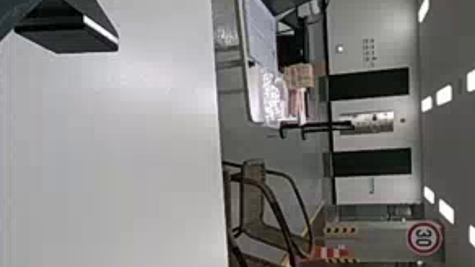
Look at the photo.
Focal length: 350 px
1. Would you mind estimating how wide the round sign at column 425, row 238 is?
0.42 m wide.
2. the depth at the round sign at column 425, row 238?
Its depth is about 4.65 m.
